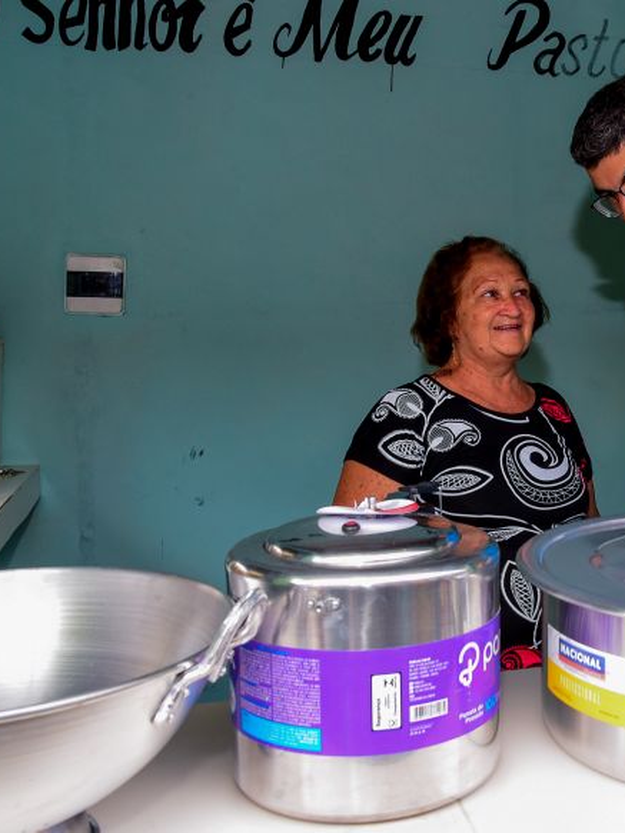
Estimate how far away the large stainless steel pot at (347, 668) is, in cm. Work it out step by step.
Opposite edges: (362, 515), (362, 823)
True size ≈ 27.2 cm
Apparent size = 823 - 515 = 308 px
Focal length ≈ 930 px
Depth = focal length * true size / apparent size = 930 * 27.2 / 308 = 82.1 cm
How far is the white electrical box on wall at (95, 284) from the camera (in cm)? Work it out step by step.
Opposite edges: (95, 254), (95, 314)
True size ≈ 18.4 cm
Apparent size = 314 - 254 = 60 px
Depth = focal length * true size / apparent size = 930 * 18.4 / 60 = 285.2 cm
